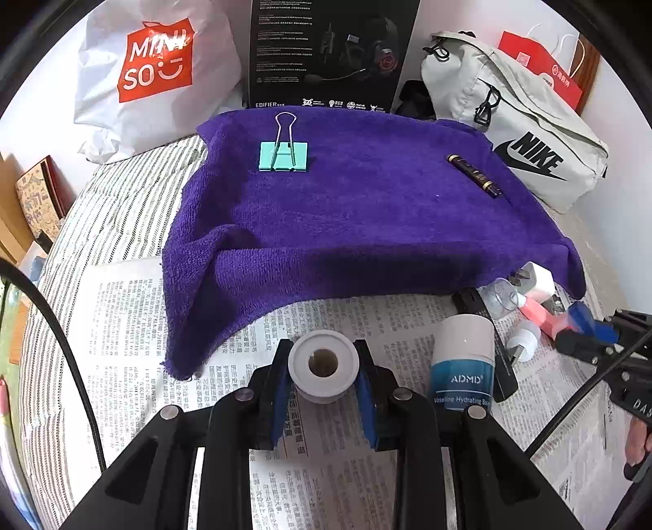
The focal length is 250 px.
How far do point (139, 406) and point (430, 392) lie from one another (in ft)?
0.50

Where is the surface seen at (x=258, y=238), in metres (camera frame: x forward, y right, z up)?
(0.157, -0.041, 0.029)

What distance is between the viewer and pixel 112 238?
155 millimetres

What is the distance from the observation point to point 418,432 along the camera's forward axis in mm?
59

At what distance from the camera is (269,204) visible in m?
0.17

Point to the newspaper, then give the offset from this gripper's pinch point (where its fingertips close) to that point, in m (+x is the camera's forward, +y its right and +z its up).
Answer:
(346, 481), offset (-0.039, 0.012, -0.061)

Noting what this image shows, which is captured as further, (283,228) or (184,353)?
(283,228)

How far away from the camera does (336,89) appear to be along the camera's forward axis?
0.878 feet

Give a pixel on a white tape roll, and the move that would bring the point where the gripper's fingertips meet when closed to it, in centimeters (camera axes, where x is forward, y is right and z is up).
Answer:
(324,367), offset (-2.3, 0.1, -0.3)

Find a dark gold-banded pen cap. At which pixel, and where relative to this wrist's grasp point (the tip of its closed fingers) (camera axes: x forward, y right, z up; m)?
[475,175], offset (0.105, 0.182, 0.161)

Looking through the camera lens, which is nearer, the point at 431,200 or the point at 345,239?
the point at 345,239

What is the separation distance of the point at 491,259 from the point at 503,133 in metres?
0.26

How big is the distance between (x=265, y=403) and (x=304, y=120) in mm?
259

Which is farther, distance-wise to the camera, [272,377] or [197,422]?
[272,377]

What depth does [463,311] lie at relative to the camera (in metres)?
0.14

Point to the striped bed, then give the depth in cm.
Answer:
(122, 196), 18.2 cm

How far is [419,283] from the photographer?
0.14 m

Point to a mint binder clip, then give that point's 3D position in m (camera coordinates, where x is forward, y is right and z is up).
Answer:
[284,155], at (0.195, -0.032, 0.110)

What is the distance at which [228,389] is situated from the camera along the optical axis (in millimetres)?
112

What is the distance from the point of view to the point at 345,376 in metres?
0.09

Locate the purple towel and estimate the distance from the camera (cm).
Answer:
[367, 196], 19.3 cm

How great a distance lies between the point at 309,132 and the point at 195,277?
8.29 inches

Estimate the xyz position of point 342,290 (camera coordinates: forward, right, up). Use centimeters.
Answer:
(13.9, 1.1, -0.4)
